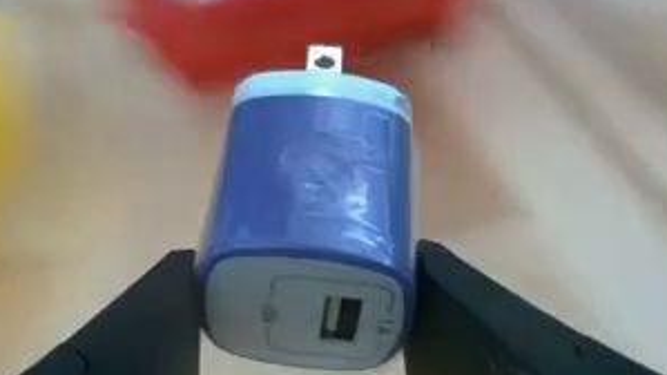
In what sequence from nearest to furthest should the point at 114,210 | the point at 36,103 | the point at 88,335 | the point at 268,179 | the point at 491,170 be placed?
the point at 88,335 → the point at 268,179 → the point at 491,170 → the point at 114,210 → the point at 36,103

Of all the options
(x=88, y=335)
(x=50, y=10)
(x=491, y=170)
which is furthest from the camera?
(x=50, y=10)

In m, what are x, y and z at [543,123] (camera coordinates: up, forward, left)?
(0.024, 0.274, -0.075)

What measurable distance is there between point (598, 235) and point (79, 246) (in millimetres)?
187

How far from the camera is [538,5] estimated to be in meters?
0.314

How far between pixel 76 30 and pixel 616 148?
273 mm

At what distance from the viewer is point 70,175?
305mm

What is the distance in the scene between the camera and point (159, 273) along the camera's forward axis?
9.3 centimetres

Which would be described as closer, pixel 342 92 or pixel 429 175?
pixel 342 92

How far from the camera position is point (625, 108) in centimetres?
27.1

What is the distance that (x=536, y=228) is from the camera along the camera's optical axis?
246 millimetres

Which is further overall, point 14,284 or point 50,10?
point 50,10

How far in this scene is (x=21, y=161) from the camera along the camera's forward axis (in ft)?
1.040

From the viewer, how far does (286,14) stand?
29.1cm

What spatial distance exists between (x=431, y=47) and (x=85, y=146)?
0.518ft

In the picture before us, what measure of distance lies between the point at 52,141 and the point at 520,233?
20.8 cm

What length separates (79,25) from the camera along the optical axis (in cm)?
38.0

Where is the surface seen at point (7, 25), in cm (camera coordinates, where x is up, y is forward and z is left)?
(9.4, 39.6, 19.0)

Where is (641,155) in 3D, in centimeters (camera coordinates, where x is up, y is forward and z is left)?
(1.1, 25.7, -10.2)

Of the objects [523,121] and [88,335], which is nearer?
[88,335]

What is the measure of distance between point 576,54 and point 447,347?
0.231m

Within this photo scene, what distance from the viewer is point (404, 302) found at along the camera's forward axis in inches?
3.72
